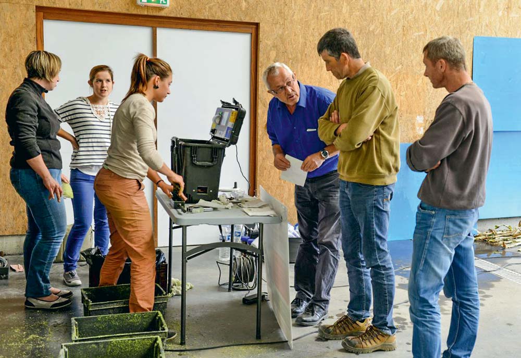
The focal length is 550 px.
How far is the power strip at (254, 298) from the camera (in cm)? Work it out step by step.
Edge pixels: (241, 301), (268, 295)
Actual size ~ 18.0 cm
Size in the image = sqrt((268 - 241)**2 + (301 - 295)**2) = 28 px
Depth = focal length * actual size / size in the image = 550 * 18.0 / 28 = 353.6 cm
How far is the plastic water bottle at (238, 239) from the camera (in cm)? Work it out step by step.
Edge pixels: (239, 224), (238, 257)
Actual size ~ 29.7 cm
Size in the image = sqrt((239 - 238)**2 + (257 - 224)**2) = 33 px
Depth = focal length * actual size / size in the image = 550 * 29.7 / 33 = 495.0 cm
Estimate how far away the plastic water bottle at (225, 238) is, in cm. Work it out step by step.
Edge pixels: (226, 225), (223, 263)
Actual size ~ 33.2 cm
Size in the image = sqrt((226 - 223)**2 + (263 - 225)**2) = 38 px
Depth = focal length * actual size / size in the image = 550 * 33.2 / 38 = 480.5 cm
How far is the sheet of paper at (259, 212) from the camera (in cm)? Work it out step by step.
Edge pixels: (243, 211), (274, 211)
Actual size ~ 17.0 cm
Size in the image = 274 - 243 = 31 px
Depth = focal length * actual size / size in the image = 550 * 17.0 / 31 = 301.6 cm
